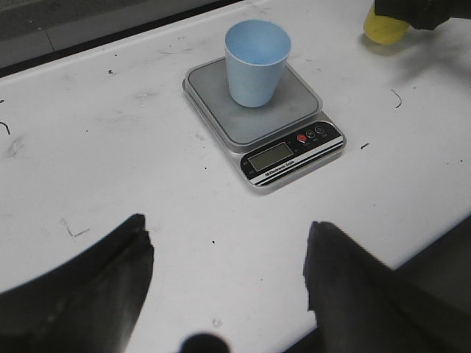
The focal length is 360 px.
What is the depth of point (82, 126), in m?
0.475
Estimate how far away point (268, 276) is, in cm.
38.0
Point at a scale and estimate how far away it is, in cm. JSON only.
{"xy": [275, 143], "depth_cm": 45.0}
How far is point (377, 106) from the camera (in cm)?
52.4
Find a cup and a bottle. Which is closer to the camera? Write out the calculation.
Cup: pixel (257, 43), depth ~ 43.2 cm
Bottle: pixel (385, 29), depth ~ 54.4 cm
Compare the depths: 43.2 < 54.4
Closer to the camera: cup
